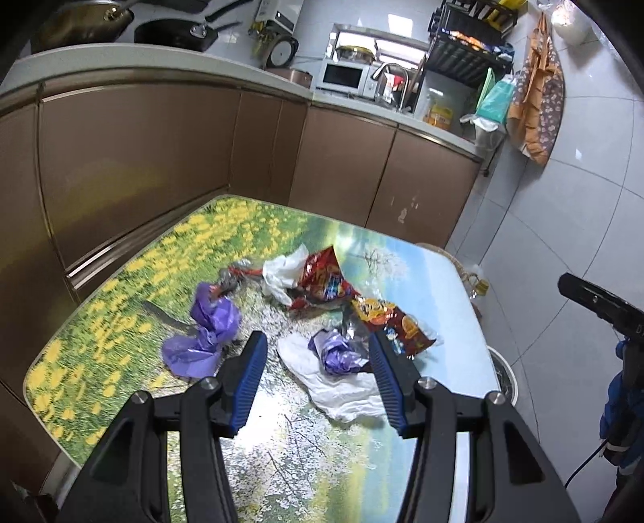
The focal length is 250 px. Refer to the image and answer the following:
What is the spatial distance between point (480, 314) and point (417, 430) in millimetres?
1053

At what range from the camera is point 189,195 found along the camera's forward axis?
0.56m

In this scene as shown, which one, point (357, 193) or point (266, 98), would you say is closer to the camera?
point (266, 98)

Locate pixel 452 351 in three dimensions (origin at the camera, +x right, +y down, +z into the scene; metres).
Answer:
(0.191, 0.116, 0.304)

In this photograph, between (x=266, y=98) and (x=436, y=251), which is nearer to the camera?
(x=266, y=98)

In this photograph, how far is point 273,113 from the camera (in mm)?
774

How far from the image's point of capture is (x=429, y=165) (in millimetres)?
1029

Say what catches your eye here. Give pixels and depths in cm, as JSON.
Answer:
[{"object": "flower-print table", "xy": [120, 290], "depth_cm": 25.6}, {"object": "crumpled purple bag", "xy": [209, 330], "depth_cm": 21.6}, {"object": "white bag", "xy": [341, 389], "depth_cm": 21.1}, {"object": "small purple wad", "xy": [338, 349], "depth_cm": 23.0}]

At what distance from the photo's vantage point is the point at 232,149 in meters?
0.66

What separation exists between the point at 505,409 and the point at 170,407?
0.11m

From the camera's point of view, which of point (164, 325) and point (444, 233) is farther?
point (444, 233)

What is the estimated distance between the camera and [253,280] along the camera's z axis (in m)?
0.33

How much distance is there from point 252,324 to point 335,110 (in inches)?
44.38

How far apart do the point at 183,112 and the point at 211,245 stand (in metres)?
0.33

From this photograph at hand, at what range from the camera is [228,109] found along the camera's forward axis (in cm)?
54.3

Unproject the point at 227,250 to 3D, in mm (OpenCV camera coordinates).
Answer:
(-148, -32, 381)

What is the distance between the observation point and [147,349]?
0.21m

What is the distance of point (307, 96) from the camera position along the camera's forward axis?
943 mm
